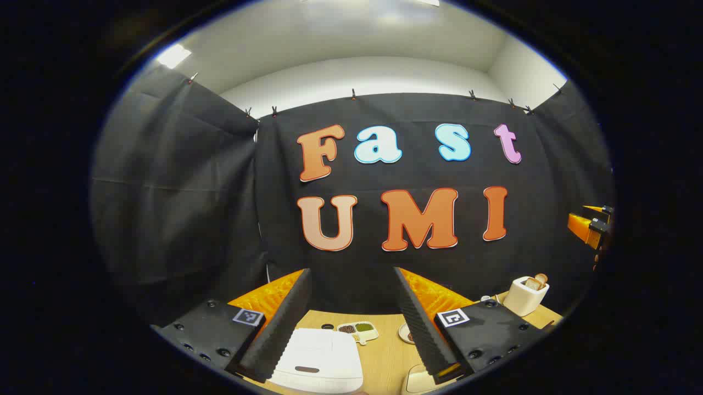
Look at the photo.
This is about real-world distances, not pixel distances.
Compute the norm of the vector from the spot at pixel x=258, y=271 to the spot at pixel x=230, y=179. approx. 63.3 cm
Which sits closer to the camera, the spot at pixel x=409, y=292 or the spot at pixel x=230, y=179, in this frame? the spot at pixel x=409, y=292
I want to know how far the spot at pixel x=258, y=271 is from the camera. approx. 87.6 cm
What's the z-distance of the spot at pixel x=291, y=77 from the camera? approx. 116.0 cm
